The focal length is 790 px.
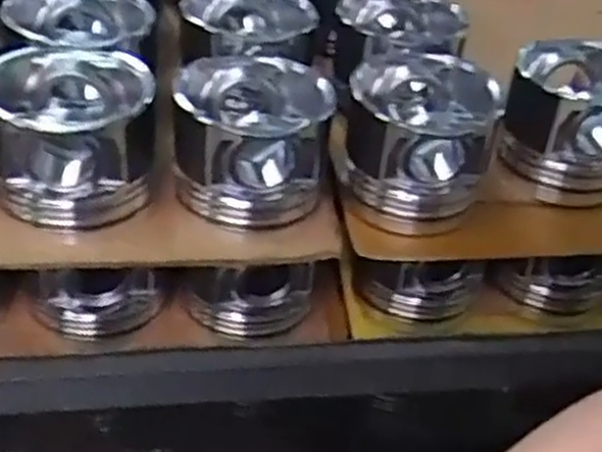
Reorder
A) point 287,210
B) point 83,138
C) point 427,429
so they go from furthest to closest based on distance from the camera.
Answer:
point 427,429, point 287,210, point 83,138

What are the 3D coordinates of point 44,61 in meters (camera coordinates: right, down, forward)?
(-0.186, -0.119, 0.591)

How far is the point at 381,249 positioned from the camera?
60.4 cm

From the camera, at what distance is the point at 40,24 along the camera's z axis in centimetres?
68.6

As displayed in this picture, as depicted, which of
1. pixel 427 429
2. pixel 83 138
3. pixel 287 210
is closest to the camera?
pixel 83 138

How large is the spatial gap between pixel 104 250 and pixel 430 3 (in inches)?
14.95

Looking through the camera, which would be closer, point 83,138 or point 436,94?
point 83,138

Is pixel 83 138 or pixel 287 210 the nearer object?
pixel 83 138

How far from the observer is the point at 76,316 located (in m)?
0.61

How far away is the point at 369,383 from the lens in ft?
1.96

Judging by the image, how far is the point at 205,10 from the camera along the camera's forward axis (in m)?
0.73

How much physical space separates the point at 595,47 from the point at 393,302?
276 millimetres

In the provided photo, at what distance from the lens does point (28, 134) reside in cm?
51.5

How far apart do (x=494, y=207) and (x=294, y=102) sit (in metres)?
0.19

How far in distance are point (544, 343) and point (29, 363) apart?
1.253 feet

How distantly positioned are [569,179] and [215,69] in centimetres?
29.4

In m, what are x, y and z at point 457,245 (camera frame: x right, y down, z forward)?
(0.121, 0.015, 0.604)

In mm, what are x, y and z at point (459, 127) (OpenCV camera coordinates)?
(114, -71, 567)

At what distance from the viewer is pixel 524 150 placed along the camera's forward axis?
2.123ft

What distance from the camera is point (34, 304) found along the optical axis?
625 mm

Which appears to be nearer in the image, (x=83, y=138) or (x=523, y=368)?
(x=83, y=138)

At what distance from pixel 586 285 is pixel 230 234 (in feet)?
1.01

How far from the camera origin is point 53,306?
61.3 cm
